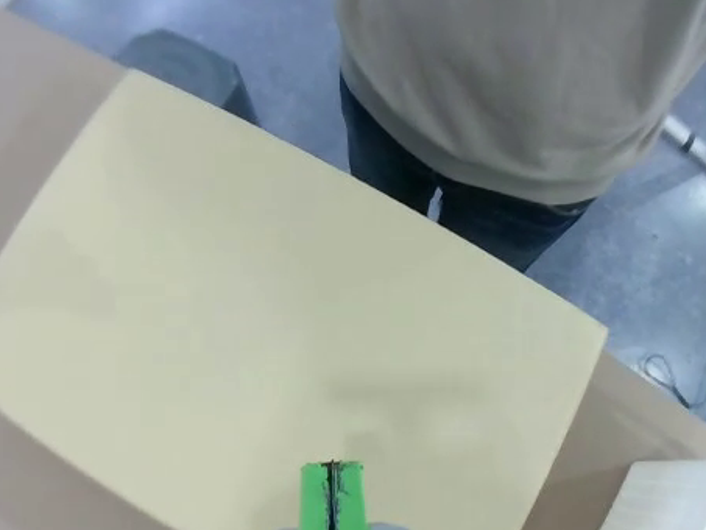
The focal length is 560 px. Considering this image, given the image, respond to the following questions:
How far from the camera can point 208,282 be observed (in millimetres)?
296

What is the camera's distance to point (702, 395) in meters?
1.352

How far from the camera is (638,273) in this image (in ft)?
4.739

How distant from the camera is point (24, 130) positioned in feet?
1.440

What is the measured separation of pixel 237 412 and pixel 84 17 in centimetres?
168.3

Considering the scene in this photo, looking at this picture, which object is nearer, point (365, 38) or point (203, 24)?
point (365, 38)

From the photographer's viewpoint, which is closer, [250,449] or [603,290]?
[250,449]

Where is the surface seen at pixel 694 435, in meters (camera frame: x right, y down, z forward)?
(0.306, 0.145, 0.424)

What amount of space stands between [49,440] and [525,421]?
0.262m

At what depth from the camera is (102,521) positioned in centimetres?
36.4

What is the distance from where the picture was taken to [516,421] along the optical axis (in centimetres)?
29.0

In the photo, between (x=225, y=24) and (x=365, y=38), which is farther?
(x=225, y=24)

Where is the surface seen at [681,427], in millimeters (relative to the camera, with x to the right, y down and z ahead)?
(291, 137, 425)

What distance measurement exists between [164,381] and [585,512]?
33.8 centimetres

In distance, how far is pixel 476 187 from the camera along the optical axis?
23.08 inches

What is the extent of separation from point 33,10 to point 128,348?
69.82 inches

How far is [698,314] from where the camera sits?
142.5 centimetres

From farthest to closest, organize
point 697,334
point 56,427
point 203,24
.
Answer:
point 203,24 > point 697,334 > point 56,427

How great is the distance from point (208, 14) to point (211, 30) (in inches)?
2.55

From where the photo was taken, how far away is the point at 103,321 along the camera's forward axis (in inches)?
11.23

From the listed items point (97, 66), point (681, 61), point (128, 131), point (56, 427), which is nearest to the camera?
point (56, 427)

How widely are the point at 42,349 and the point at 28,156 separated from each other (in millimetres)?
238

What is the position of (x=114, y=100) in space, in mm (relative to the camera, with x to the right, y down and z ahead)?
(-146, -104, 319)
